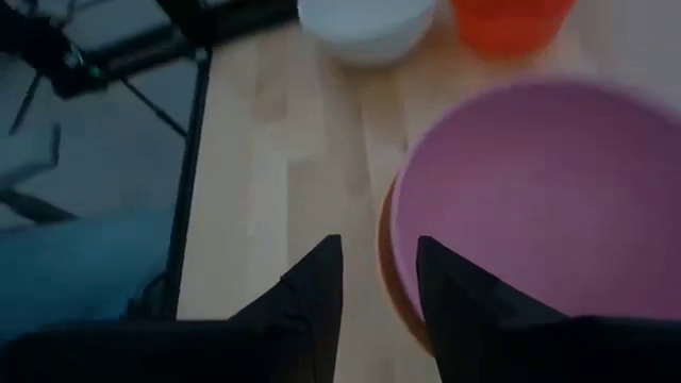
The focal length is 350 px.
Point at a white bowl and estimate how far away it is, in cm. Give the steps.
Position in the image: (367, 43)
Edges: (308, 32), (425, 32)
Size in the image = 425 - 308 = 117 px
Actual size ≈ 11.6 cm
Distance from the camera = focal length × actual size / size in the image = 350 × 11.6 / 117 = 34.7 cm
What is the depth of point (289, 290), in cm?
6.9
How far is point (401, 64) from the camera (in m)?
0.379
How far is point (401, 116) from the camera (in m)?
0.350
